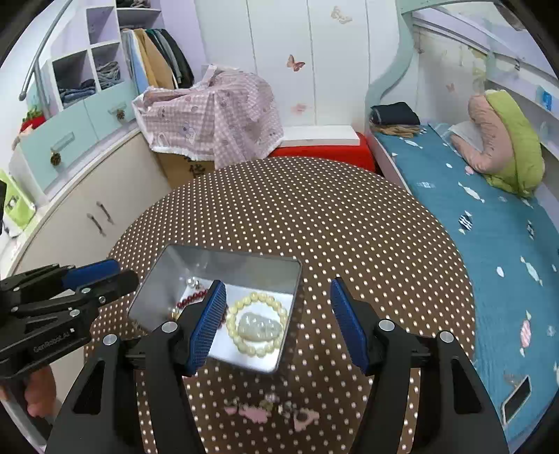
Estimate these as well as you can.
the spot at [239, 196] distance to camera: 14.6 inches
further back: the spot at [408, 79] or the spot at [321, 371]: the spot at [408, 79]
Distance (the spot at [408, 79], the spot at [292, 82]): 34.5 inches
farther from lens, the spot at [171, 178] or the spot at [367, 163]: the spot at [367, 163]
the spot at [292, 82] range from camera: 49.8 inches
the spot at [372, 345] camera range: 2.6 inches
